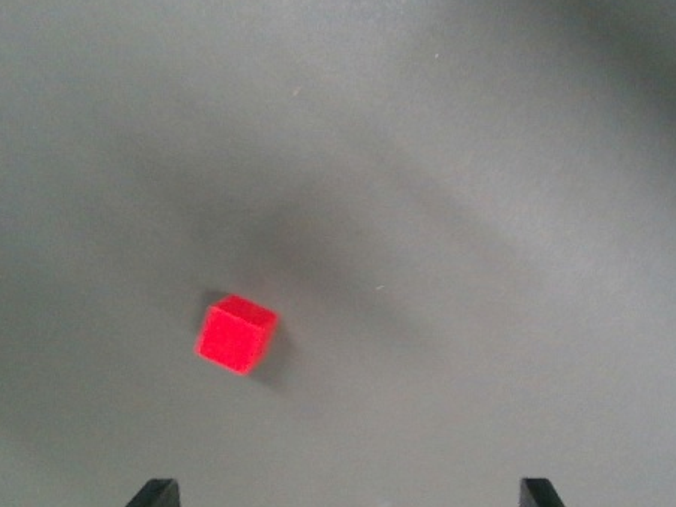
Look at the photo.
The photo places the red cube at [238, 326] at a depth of 37.7 cm.
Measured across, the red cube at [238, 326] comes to 4.4 cm.
